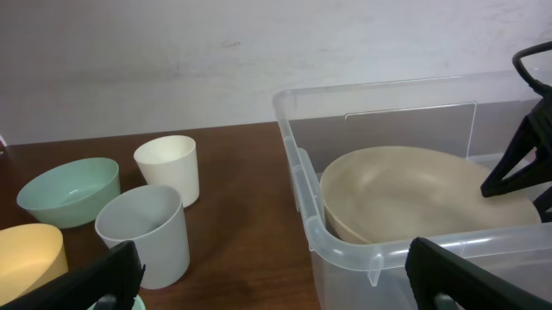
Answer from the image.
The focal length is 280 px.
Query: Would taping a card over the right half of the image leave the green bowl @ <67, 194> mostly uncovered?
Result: yes
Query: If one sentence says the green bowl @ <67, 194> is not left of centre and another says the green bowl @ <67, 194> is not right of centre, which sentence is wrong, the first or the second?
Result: the first
